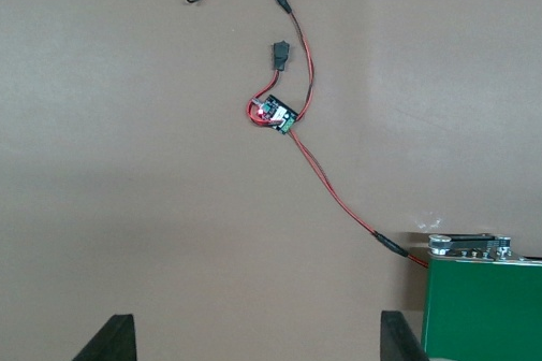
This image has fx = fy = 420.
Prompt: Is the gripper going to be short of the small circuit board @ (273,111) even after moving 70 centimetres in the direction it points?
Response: nope

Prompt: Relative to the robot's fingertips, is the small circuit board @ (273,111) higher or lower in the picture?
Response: higher

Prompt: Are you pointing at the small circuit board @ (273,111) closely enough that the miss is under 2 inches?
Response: nope

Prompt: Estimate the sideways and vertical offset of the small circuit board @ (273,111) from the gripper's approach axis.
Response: left 0.9 centimetres and up 9.9 centimetres

